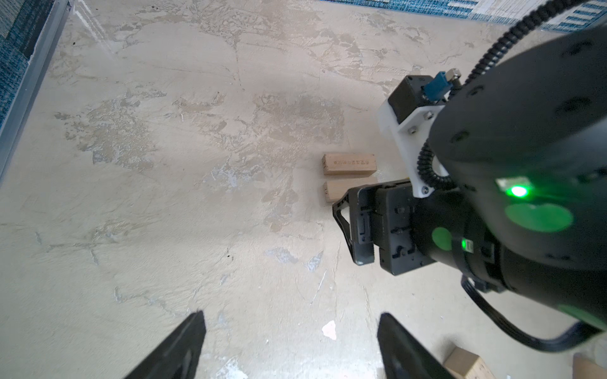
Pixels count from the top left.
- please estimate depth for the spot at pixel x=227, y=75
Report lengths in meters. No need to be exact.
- Around 0.34 meters.
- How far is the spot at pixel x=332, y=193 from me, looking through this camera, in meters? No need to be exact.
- 0.29 meters.
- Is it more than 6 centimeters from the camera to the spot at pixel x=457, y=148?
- yes
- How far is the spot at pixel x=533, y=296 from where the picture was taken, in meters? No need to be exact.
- The spot at pixel x=533, y=296 sits about 0.11 meters away.
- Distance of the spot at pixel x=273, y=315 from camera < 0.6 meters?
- yes
